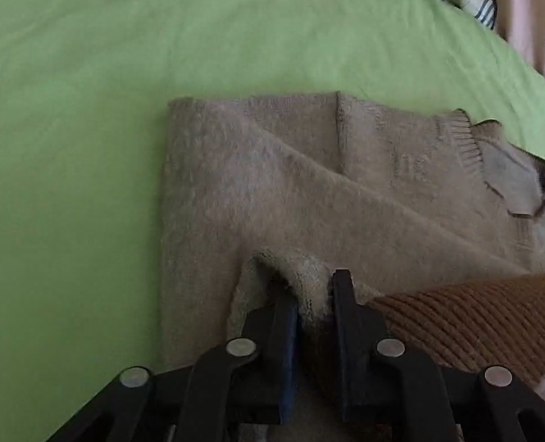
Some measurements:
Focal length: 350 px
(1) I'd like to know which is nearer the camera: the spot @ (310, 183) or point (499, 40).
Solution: spot @ (310, 183)
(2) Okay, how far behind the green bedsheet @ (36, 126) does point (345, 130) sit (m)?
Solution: 0.05
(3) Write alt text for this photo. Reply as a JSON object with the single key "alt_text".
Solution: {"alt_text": "A black gripper pinching a fold of greyish-brown fabric, with a ribbed brown fabric beside it, on a plain green surface."}
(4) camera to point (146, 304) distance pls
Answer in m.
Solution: 0.12
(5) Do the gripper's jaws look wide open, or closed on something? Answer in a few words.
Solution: Closed on some fabric
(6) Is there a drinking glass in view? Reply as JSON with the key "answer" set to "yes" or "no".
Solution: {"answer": "no"}
